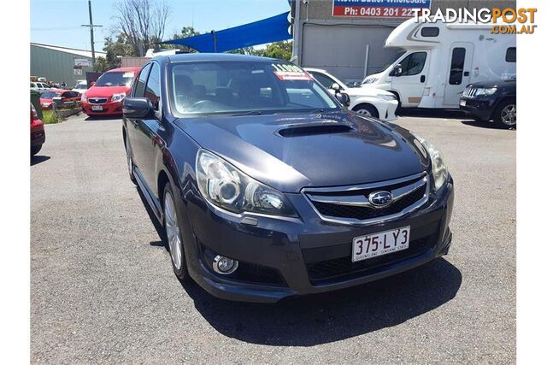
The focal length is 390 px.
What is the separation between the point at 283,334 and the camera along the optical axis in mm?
2273

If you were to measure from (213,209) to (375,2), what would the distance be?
1630 centimetres

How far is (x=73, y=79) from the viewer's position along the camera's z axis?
5759cm

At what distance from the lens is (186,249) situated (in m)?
2.44

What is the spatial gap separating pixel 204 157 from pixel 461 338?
1811 mm

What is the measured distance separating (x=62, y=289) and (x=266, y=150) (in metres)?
1.77

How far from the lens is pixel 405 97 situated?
1284 cm

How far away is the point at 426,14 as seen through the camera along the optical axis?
49.3ft

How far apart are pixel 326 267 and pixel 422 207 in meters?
0.71

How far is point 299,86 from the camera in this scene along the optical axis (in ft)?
12.6

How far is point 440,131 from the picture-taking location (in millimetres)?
9953

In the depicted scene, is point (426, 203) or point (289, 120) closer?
point (426, 203)

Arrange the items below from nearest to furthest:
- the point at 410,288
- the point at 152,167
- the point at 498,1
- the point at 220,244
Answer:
the point at 220,244 → the point at 410,288 → the point at 152,167 → the point at 498,1

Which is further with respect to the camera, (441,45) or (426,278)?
(441,45)

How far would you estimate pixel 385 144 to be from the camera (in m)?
2.65

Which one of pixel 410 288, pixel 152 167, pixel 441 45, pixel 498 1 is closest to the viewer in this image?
pixel 410 288

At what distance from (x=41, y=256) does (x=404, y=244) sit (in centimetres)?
290

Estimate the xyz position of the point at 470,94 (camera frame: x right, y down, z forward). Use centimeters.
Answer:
(554, -248, 1097)

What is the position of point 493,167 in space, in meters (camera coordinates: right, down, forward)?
(3.42, -0.23, 6.06)

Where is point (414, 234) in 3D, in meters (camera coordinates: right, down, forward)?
(0.86, 0.32, 2.38)

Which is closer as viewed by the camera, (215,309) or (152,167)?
(215,309)

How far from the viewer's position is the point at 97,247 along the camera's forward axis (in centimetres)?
342

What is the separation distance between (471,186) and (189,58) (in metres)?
3.86
